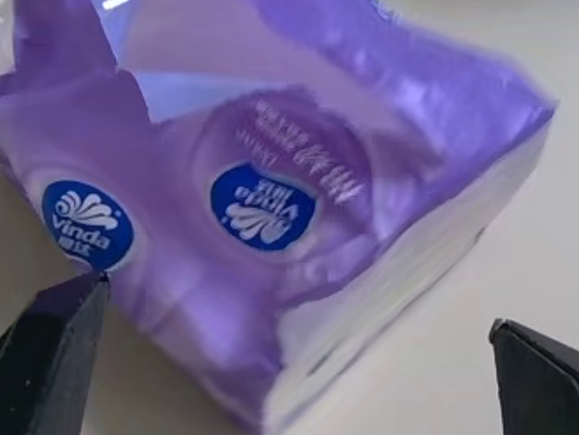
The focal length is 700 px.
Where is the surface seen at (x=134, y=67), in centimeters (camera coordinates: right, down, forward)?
(-3.4, -3.3, 15.3)

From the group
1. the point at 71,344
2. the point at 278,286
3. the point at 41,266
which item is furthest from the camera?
the point at 41,266

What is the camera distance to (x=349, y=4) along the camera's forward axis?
165 millimetres

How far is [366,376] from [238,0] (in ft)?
0.322

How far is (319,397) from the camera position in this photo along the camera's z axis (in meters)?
0.179

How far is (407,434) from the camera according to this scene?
174 mm

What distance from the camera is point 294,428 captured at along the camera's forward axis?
175 mm

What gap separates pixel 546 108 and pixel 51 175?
0.113m

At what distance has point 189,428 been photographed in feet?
0.563

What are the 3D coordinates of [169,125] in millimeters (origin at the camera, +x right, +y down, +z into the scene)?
(-26, -20, 150)

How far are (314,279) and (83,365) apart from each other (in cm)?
5.7

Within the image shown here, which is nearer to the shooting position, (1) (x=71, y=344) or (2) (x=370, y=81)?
(1) (x=71, y=344)

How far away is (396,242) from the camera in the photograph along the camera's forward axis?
0.470ft

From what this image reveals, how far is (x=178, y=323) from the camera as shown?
14.5cm

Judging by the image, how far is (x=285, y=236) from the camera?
5.68 inches

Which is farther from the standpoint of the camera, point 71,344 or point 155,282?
point 155,282

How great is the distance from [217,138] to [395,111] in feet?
0.122

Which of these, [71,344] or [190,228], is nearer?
[71,344]

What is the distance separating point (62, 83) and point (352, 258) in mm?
77

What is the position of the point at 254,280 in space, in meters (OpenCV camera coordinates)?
(-0.008, 0.013, 0.146)

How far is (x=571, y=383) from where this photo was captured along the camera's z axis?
0.289ft

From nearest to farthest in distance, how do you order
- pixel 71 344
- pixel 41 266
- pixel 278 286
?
pixel 71 344, pixel 278 286, pixel 41 266

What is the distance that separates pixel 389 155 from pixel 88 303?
73 millimetres
